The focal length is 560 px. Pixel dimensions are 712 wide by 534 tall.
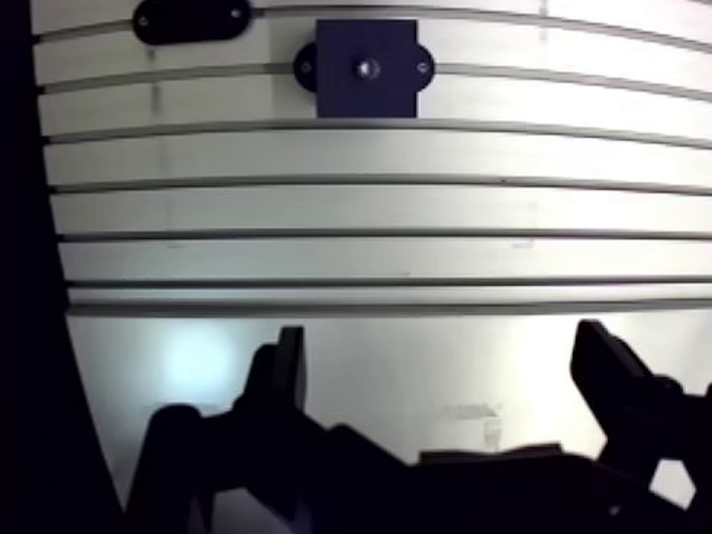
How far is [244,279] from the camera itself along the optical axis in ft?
1.726

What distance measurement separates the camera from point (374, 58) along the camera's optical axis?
386mm

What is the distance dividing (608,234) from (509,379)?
18.3 cm

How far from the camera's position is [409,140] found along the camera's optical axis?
1.572ft

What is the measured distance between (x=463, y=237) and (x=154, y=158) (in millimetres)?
295

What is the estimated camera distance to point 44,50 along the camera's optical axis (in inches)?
17.01

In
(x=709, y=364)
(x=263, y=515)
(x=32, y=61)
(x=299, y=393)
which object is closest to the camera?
(x=299, y=393)

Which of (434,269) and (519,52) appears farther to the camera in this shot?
(434,269)

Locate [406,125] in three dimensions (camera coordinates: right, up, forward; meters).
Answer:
(0.045, 0.124, 0.478)

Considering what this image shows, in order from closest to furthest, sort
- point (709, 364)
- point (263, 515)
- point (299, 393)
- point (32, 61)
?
point (299, 393) → point (32, 61) → point (709, 364) → point (263, 515)

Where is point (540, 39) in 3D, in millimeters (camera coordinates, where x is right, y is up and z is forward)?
(164, 201, 445)

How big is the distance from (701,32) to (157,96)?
0.524 metres

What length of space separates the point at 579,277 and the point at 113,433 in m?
0.537

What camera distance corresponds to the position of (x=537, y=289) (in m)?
0.538

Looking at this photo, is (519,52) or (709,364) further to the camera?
(709,364)

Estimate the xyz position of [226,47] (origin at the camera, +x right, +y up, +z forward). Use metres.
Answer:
(-0.110, 0.189, 0.443)

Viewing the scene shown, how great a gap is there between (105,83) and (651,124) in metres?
0.518

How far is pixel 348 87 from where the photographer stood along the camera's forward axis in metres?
0.394

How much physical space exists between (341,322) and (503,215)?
0.185m

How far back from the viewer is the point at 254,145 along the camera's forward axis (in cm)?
47.8

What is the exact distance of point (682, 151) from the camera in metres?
0.484

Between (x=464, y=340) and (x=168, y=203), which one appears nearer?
(x=168, y=203)

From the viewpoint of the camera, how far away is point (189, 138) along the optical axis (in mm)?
472
